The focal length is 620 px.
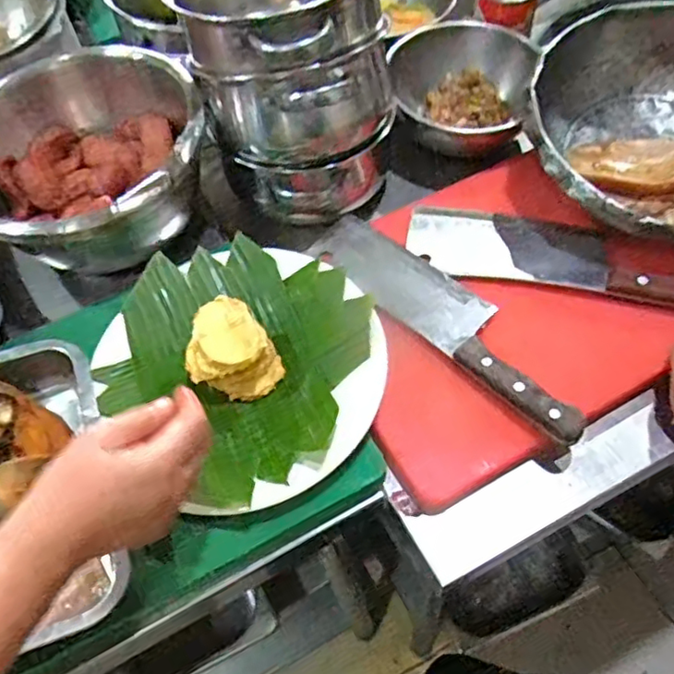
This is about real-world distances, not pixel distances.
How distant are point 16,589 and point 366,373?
0.947ft

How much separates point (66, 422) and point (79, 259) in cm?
18.7

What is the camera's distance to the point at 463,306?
587 mm

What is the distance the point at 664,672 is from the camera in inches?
45.75

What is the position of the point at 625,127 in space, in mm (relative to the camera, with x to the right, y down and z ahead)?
(328, -234, 719)

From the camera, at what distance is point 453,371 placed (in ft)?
1.794

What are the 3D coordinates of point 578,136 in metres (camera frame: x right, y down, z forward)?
(0.271, -0.221, 0.711)

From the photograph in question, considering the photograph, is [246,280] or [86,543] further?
[246,280]

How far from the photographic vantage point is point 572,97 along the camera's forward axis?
69.8cm

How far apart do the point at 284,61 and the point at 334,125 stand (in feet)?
0.323

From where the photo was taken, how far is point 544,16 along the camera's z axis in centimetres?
99.5

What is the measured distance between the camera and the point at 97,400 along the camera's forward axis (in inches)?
21.11

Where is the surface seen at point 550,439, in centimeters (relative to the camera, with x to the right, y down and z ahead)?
(17.9, 8.7, 50.3)

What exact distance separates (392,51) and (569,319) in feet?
1.310

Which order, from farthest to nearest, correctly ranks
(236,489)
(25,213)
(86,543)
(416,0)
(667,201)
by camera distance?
(416,0) > (25,213) > (667,201) > (236,489) > (86,543)

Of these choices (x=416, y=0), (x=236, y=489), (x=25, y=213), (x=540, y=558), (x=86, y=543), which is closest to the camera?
(x=86, y=543)

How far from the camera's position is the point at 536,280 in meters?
0.602

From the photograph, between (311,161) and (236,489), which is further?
(311,161)

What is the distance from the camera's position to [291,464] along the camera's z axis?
0.483m

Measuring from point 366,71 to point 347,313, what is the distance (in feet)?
0.801

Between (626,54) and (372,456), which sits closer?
(372,456)

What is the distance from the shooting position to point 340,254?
2.141 feet

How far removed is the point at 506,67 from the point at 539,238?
25.1 cm
